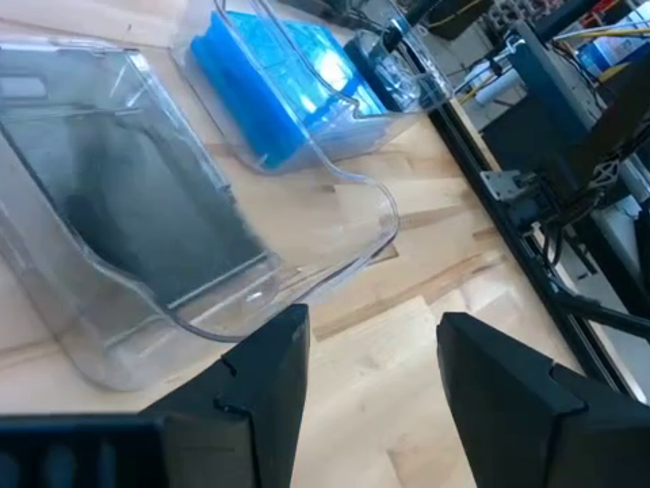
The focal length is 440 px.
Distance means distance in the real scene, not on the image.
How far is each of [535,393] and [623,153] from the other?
555 mm

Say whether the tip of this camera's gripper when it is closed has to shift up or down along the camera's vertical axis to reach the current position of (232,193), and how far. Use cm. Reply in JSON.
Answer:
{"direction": "up", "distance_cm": 5.9}

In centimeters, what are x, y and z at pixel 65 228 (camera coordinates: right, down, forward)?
(-14.3, -0.9, 24.5)

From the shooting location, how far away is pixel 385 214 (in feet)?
1.55

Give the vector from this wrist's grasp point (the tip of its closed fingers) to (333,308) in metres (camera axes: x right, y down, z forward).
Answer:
(-0.006, 0.031, 0.242)

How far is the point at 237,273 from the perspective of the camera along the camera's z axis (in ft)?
1.00

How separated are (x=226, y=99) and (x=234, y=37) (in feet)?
0.17

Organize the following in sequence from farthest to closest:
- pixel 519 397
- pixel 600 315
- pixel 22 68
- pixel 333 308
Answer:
pixel 600 315
pixel 333 308
pixel 22 68
pixel 519 397

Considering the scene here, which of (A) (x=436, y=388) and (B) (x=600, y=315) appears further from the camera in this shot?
(B) (x=600, y=315)

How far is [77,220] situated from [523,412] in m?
0.26

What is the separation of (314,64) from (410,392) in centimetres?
33.1

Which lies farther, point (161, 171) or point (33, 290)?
point (161, 171)

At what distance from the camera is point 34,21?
0.984 ft

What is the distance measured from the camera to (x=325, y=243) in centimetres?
38.4

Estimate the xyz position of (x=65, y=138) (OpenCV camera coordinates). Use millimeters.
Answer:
(-159, -64, 271)

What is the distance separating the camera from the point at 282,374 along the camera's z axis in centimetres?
7.4

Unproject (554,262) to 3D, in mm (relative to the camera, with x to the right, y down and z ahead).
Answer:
(355, 28, 666)

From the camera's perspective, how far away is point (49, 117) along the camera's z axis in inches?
10.68

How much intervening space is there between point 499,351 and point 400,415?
0.29 meters

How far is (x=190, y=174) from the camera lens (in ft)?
1.06

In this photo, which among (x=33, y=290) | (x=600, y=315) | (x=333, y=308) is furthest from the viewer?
(x=600, y=315)

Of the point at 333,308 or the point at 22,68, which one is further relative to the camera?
the point at 333,308

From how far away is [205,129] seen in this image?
356 millimetres

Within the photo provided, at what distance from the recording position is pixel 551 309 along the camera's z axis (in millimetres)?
626

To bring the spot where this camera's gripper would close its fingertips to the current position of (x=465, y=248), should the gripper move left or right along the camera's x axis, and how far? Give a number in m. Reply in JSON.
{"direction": "right", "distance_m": 0.168}

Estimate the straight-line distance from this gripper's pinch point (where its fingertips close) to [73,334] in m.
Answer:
0.18

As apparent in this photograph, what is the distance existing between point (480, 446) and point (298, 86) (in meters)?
0.38
